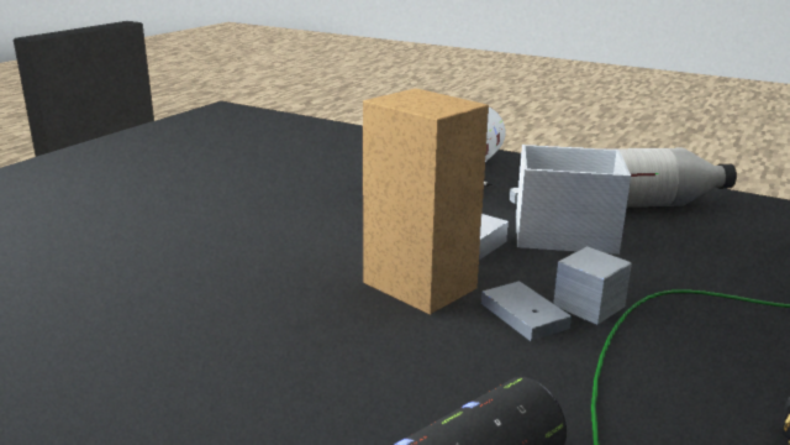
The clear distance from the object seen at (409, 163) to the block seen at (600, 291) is 2.8 inches.
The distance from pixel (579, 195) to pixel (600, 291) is 5.9 inches.
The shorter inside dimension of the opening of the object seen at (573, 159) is 3.1 inches.
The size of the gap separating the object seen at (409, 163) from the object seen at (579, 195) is 4.0 inches.
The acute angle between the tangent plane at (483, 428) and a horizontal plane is 19 degrees.
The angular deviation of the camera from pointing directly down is 67 degrees.
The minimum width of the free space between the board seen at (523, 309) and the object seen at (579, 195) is 3.9 inches.
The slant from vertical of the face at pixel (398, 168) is 0 degrees.
